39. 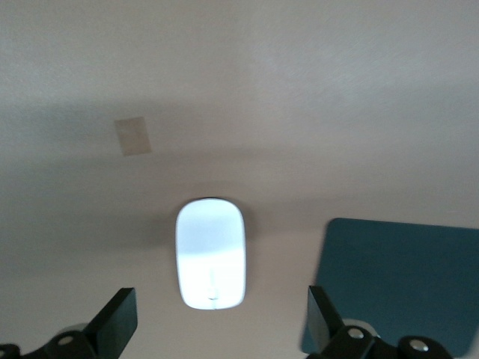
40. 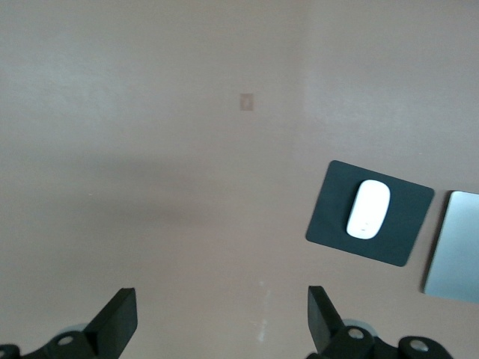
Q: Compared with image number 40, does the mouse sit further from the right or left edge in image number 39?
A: Right
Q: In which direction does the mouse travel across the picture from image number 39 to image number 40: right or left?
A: Right
